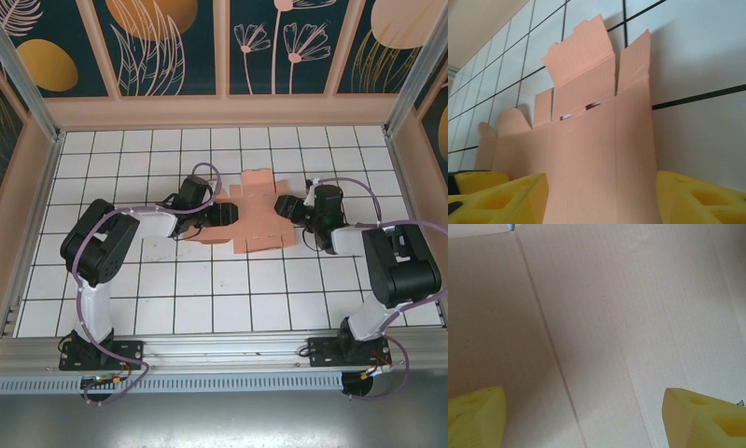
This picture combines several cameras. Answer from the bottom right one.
Depth aside, aligning with the paper box at [633, 279] needs a move of 2.9 centimetres right and 1.9 centimetres up.
Judging by eye, the paper box at [633, 279] is 15.0 centimetres from the camera.
